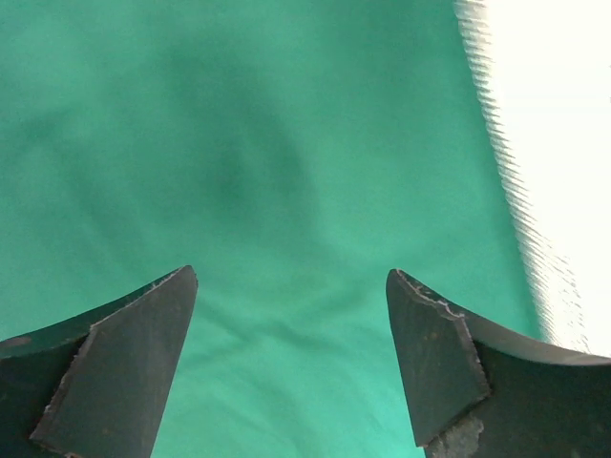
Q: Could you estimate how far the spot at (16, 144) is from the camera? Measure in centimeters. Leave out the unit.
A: 19.8
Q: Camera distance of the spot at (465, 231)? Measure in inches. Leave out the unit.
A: 10.0
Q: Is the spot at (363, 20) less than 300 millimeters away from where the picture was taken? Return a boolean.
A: true
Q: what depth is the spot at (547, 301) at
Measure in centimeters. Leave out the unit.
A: 28.4
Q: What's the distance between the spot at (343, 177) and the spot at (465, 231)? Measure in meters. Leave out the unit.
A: 0.095
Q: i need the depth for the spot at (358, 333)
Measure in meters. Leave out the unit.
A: 0.273
